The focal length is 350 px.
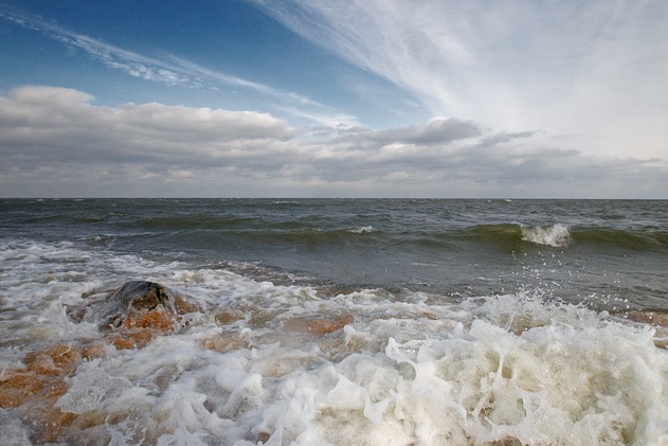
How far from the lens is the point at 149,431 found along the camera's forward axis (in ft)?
7.37

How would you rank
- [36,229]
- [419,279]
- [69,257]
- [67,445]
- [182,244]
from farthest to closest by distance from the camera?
[36,229] > [182,244] > [69,257] > [419,279] > [67,445]

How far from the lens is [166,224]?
17907 mm

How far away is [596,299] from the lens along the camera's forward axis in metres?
5.46

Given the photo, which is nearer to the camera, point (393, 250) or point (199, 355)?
point (199, 355)

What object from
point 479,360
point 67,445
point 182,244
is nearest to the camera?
point 67,445

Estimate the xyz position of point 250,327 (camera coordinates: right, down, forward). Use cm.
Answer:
(-98, 124, 416)

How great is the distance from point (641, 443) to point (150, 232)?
16179 mm

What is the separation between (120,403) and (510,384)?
2755mm

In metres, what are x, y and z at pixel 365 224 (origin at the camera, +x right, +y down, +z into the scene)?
(1.57, 0.06, 17.36)

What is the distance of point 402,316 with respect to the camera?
14.7 ft

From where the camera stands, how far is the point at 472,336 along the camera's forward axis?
9.98 ft

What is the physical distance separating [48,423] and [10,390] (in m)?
0.66

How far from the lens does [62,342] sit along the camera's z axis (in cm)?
355

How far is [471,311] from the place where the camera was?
15.5 feet

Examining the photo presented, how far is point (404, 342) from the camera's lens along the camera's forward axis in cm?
335

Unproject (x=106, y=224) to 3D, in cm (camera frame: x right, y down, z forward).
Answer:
(-1189, 7, 1846)

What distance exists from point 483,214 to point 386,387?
2506 centimetres

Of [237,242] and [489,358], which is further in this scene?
[237,242]

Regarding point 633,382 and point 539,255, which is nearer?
point 633,382

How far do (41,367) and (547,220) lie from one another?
2128 cm

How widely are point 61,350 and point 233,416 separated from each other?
2119 mm

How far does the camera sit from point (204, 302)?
5.12m
